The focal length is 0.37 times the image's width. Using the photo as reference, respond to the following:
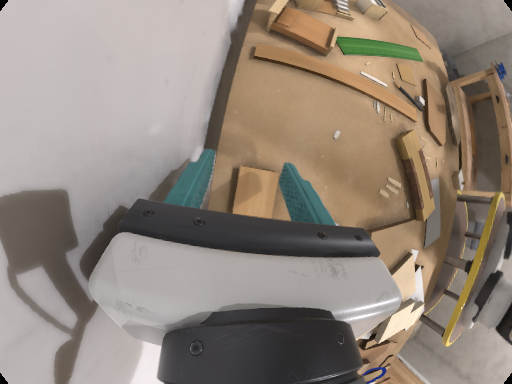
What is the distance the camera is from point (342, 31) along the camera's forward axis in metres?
0.227

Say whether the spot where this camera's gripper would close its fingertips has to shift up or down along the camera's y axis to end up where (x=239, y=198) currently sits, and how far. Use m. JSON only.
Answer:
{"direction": "down", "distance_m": 0.032}

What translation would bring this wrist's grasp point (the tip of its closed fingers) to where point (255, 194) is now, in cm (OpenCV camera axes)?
(0.7, 2.7, 2.9)

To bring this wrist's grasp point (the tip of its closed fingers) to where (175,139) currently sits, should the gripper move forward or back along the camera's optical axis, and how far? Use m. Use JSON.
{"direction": "back", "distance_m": 0.038}

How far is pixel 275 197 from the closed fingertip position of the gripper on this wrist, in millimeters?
61

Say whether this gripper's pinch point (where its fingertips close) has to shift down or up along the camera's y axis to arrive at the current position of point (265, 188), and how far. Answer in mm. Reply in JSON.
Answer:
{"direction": "down", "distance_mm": 21}

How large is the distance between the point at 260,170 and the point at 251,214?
51 mm

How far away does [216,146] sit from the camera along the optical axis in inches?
12.11

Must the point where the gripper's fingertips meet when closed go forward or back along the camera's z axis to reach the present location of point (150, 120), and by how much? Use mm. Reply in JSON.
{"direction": "back", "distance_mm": 83}

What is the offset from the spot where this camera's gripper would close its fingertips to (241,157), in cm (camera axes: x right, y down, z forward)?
(-0.9, -1.6, 3.3)

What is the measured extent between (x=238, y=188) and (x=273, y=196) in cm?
4.1

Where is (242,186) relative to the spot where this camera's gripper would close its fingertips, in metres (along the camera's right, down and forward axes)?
(-0.007, 0.018, 0.026)

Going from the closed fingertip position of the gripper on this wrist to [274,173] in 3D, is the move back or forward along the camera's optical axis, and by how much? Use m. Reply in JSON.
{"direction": "forward", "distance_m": 0.031}

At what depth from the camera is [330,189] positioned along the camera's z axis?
236 mm

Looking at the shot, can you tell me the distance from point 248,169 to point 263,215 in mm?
55

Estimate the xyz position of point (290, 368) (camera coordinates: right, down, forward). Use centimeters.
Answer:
(0.6, 3.3, 2.4)

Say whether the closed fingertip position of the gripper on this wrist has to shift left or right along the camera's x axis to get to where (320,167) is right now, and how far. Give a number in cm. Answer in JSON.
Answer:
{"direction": "right", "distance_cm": 9.1}

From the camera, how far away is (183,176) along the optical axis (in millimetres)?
116

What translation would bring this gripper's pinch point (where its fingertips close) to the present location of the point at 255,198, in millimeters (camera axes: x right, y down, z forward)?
(7, 32, 29)

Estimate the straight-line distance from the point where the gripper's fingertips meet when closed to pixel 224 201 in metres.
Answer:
0.057
